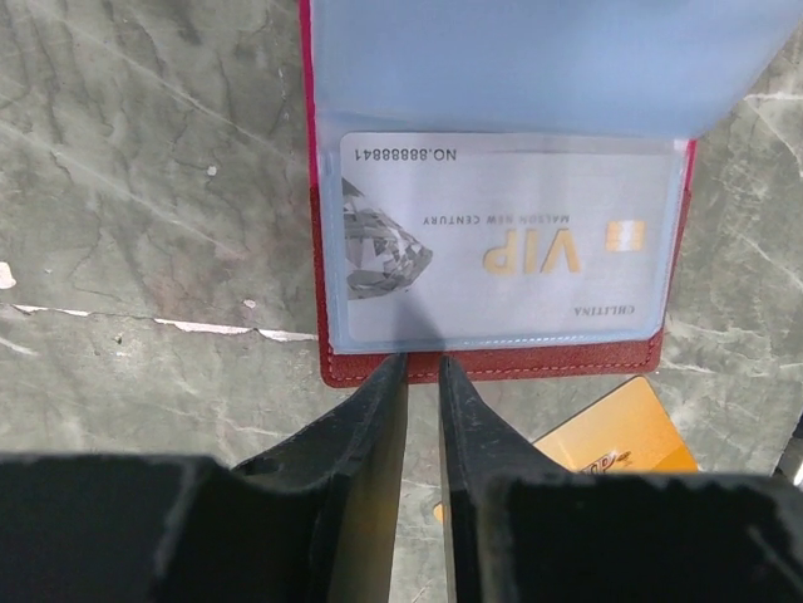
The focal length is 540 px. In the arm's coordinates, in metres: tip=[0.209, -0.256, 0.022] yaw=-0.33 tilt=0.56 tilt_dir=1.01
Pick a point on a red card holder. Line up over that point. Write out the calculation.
Red card holder: at (629, 357)
Going straight down, the gripper lands at: (418, 347)
Error right in the picture ~ 0.065 m
Error up in the picture ~ -0.004 m
Picture right, in the arm's axes = (cos(yaw), sin(yaw)) = (cos(-0.33), sin(-0.33)) = (0.946, -0.324)
Picture up, in the arm's axes = (-sin(yaw), cos(yaw)) = (0.324, 0.946)
Move = error right * picture right + error up * picture up = 0.065 * (0.946, -0.324) + (-0.004) * (0.324, 0.946) = (0.060, -0.025) m
New position = tip + move = (0.209, -0.256) + (0.060, -0.025) = (0.269, -0.281) m
Distance to move = sqrt(0.060**2 + (-0.025)**2) = 0.065 m
Lined up before the move (within 0.02 m)? 0.065 >= 0.02, so no
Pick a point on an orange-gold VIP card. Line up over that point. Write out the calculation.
Orange-gold VIP card: at (621, 436)
Going straight down, the gripper lands at: (418, 347)
Error right in the picture ~ 0.070 m
Error up in the picture ~ -0.038 m
Picture right, in the arm's axes = (cos(yaw), sin(yaw)) = (cos(-0.33), sin(-0.33)) = (0.946, -0.324)
Picture up, in the arm's axes = (-sin(yaw), cos(yaw)) = (0.324, 0.946)
Move = error right * picture right + error up * picture up = 0.070 * (0.946, -0.324) + (-0.038) * (0.324, 0.946) = (0.054, -0.059) m
New position = tip + move = (0.209, -0.256) + (0.054, -0.059) = (0.263, -0.315) m
Distance to move = sqrt(0.054**2 + (-0.059)**2) = 0.080 m
Lined up before the move (within 0.02 m)? 0.080 >= 0.02, so no
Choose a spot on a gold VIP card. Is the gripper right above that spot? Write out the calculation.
Gold VIP card: at (499, 233)
Going straight down, the gripper lands at: (418, 347)
Error right in the picture ~ 0.021 m
Error up in the picture ~ 0.037 m
Picture right, in the arm's axes = (cos(yaw), sin(yaw)) = (cos(-0.33), sin(-0.33)) = (0.946, -0.324)
Picture up, in the arm's axes = (-sin(yaw), cos(yaw)) = (0.324, 0.946)
Move = error right * picture right + error up * picture up = 0.021 * (0.946, -0.324) + 0.037 * (0.324, 0.946) = (0.032, 0.028) m
New position = tip + move = (0.209, -0.256) + (0.032, 0.028) = (0.241, -0.228) m
Distance to move = sqrt(0.032**2 + 0.028**2) = 0.043 m
Lined up (within 0.02 m)? 0.043 >= 0.02, so no
